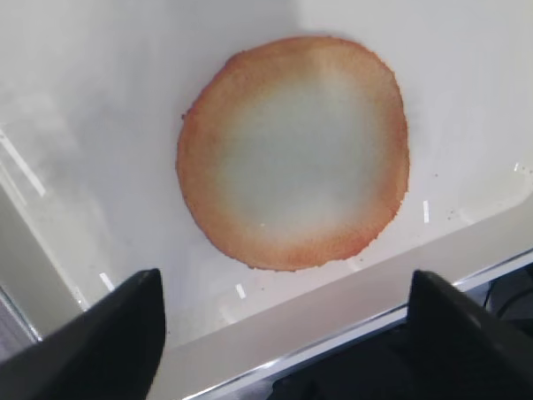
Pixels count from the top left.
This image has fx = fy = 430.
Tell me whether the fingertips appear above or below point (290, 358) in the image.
In the image, the fingertips are above point (290, 358).

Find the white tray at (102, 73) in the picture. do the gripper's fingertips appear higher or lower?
In the picture, the gripper's fingertips appear lower than the white tray at (102, 73).

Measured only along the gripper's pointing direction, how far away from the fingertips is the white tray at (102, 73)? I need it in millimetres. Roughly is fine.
Ignoring sideways offset, the white tray is ahead of the fingertips along the tool axis by 52 millimetres.

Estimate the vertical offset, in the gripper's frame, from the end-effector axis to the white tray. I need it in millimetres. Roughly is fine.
The up/down offset of the white tray from the tool axis, in the gripper's frame, is 52 millimetres up.

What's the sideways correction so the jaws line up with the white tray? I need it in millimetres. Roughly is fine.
Laterally, the white tray lies away from the gripper tips by 62 millimetres to the left.

